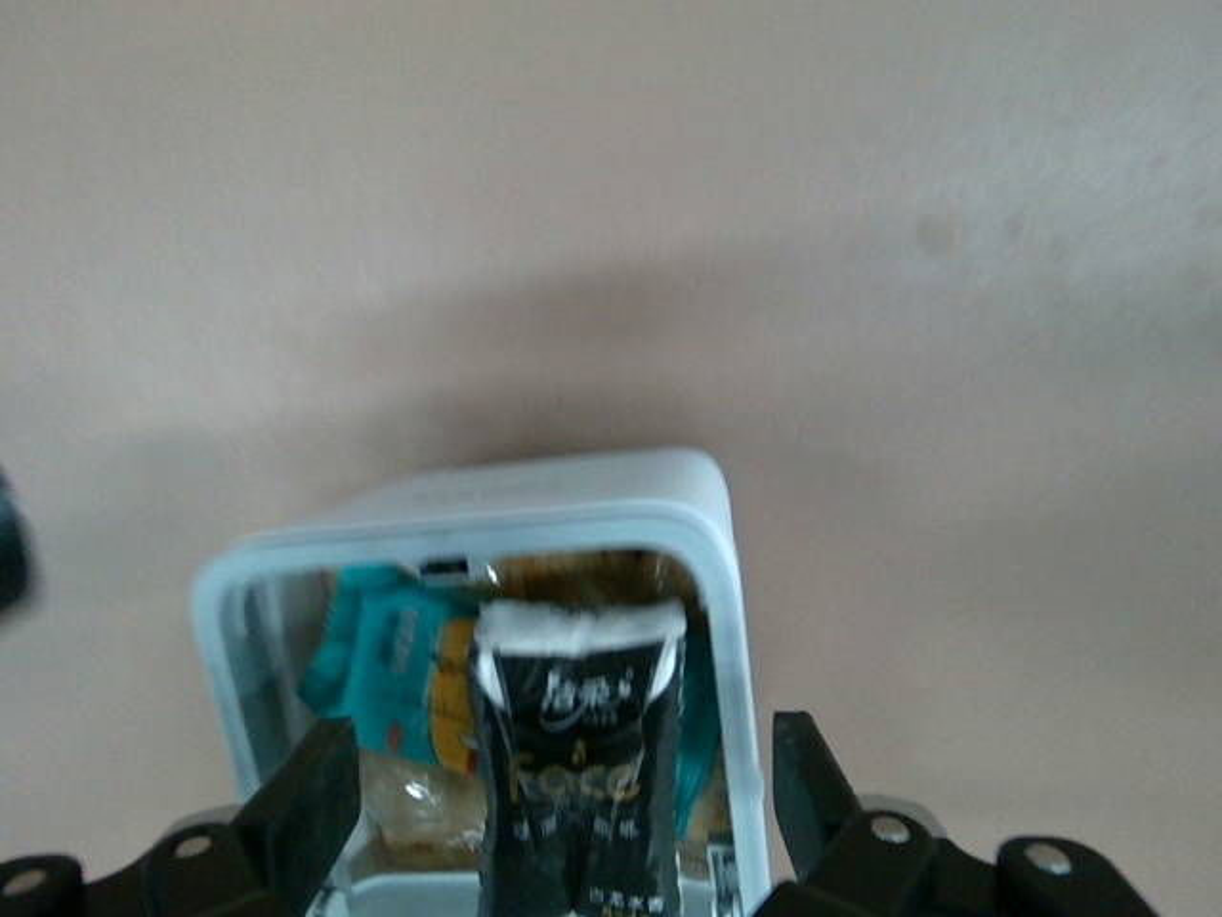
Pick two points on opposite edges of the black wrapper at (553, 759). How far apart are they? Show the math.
True size ≈ 4.9 cm
Endpoints: (480, 759), (674, 759)
Size in pixels = 674 − 480 = 194 px
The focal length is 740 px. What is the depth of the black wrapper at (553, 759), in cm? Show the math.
Distance from the camera = focal length × true size / size in pixels = 740 × 4.9 / 194 = 18.7 cm
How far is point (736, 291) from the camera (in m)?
0.285
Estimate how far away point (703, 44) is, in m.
0.270
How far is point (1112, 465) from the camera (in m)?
0.276
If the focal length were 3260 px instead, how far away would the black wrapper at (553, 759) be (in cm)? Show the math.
Distance from the camera = focal length × true size / size in pixels = 3260 × 4.9 / 194 = 82.3 cm
